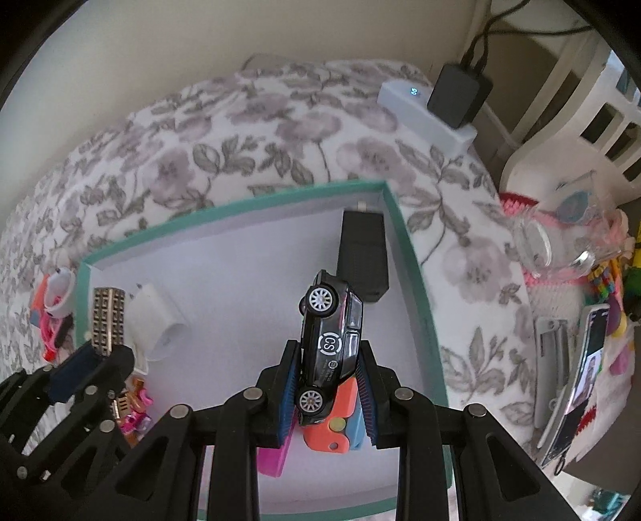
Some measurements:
Say how far the surface at (x=201, y=435) is from the surface at (x=144, y=117). Report lengths in centimeters. Reply in plain English. Estimated: 43.6 centimetres.
Camera distance of the surface at (x=218, y=229) (centimeters)? Reply in plain English. Estimated at 18.3 centimetres.
How far away from the viewer does the surface at (x=329, y=280) sit (centimeters)? Reply in plain English. 10.8 centimetres or so.
How far away does the surface at (x=227, y=340) sit from the point where this was shot (centimeters)? Reply in plain English. Its depth is about 16.6 centimetres.
